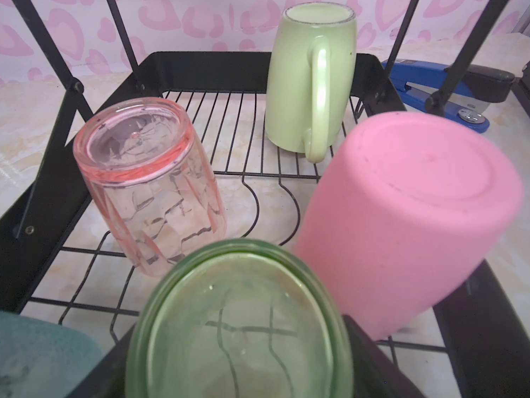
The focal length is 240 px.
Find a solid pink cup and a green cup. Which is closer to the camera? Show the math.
Solid pink cup: pixel (418, 197), depth ≈ 7.7 cm
Green cup: pixel (312, 66), depth ≈ 18.4 cm
Comparison: 7.7 < 18.4
Answer: solid pink cup
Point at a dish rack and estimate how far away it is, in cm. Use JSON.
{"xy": [211, 81], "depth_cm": 32.8}
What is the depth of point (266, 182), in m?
0.244
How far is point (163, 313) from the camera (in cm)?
7.2
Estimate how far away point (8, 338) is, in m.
0.094
